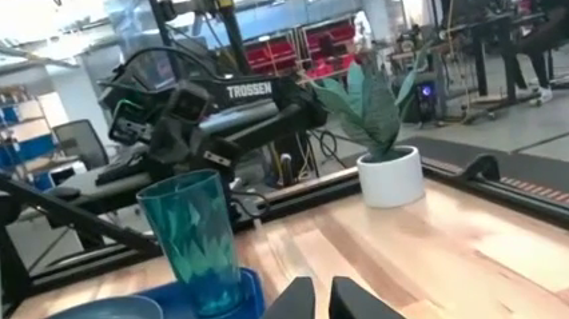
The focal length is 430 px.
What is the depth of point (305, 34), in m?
4.524
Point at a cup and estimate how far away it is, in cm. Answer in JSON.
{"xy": [184, 204], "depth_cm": 43.7}
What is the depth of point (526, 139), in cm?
375.9
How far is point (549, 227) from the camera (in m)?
0.498
